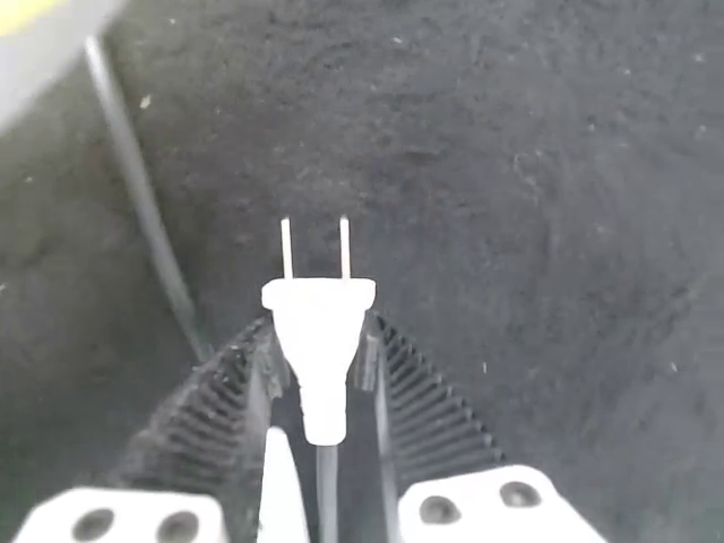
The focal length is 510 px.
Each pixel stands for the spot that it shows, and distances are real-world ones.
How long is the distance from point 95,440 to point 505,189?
0.126 metres

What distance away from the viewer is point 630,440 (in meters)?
0.151

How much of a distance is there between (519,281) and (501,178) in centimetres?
2.8

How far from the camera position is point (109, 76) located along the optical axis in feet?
0.389

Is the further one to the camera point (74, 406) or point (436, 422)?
point (74, 406)

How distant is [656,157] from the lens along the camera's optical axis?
0.437 feet

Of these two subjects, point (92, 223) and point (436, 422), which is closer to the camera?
point (436, 422)

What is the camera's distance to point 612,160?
132mm

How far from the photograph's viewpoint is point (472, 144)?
0.421 feet

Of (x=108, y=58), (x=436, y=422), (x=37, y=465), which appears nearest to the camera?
(x=436, y=422)

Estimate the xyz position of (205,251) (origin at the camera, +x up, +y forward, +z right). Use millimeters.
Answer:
(3, 129, -38)

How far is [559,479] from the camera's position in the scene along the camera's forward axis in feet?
0.497

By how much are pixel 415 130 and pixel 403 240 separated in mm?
28

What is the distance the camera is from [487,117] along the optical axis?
127 mm

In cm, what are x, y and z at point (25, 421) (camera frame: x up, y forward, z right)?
(-4.1, 13.5, -8.7)

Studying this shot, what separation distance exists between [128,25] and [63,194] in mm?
42

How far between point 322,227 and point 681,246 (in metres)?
0.097

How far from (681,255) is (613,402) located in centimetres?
4.5

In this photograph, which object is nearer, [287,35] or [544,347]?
[287,35]

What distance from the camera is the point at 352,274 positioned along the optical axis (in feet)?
0.439

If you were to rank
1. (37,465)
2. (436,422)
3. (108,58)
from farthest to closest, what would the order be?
1. (37,465)
2. (108,58)
3. (436,422)

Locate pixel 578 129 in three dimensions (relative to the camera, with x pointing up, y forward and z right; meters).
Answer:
(0.034, 0.130, 0.056)

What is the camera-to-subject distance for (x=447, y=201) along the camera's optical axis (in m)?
0.131
